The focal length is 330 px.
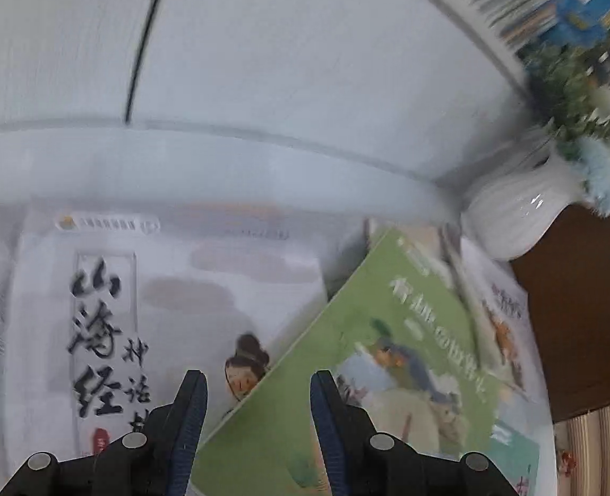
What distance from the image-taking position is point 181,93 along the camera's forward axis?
0.584 feet

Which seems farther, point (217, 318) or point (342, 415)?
point (217, 318)

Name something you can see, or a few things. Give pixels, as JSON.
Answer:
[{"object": "dark wooden cabinet", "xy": [599, 313]}]

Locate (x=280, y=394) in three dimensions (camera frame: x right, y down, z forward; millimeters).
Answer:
(-10, 64, 134)

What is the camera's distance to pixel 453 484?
0.183 ft

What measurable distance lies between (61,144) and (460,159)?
372 millimetres

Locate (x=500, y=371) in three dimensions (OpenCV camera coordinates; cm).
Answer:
(18.8, 10.5, 25.0)

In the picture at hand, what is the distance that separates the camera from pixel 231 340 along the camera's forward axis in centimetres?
14.3

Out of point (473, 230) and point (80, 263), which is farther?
point (473, 230)

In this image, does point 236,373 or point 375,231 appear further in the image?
point 375,231

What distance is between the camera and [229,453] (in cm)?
10.9

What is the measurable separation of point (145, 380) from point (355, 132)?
9.36 inches

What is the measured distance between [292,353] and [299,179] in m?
0.132

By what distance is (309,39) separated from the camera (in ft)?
0.565

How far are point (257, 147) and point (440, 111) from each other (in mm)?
167

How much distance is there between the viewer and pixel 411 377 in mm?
180

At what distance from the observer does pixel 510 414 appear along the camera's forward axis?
0.237 metres

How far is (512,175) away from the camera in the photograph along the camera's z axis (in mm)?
310
